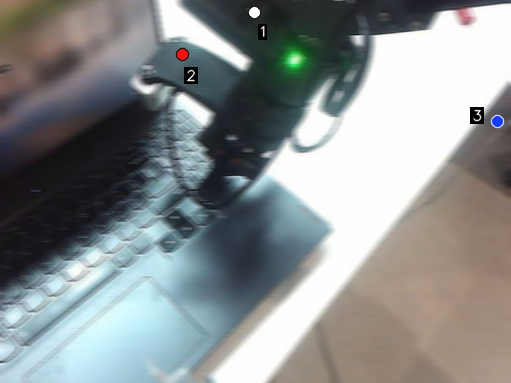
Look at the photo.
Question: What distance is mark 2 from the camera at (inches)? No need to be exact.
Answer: 16 inches

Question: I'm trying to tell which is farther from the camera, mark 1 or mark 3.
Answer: Mark 3

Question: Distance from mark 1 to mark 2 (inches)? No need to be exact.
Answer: 4 inches

